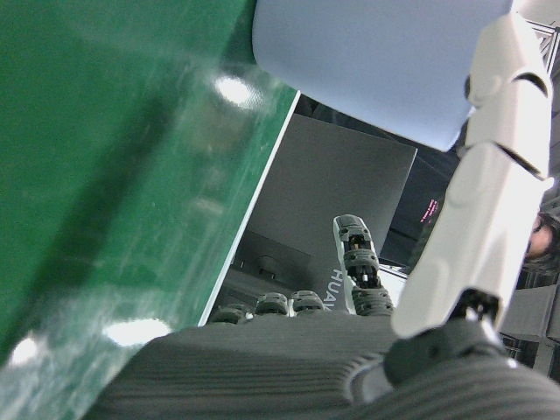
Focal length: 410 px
How far does the camera sit from the dark monitor at [332, 201]?
1. 356 mm
2. 634 mm
Answer:
2
What's the front-to-back distance from the spot at [462, 321] to the spot at [311, 152], relative to the camera?
1. 345 mm
2. 573 mm
3. 208 mm
4. 125 mm
Answer:
2
What's the 3D distance the spot at [380, 344] to the spot at [314, 149]?
1. 570 mm
2. 1158 mm
Answer:
1
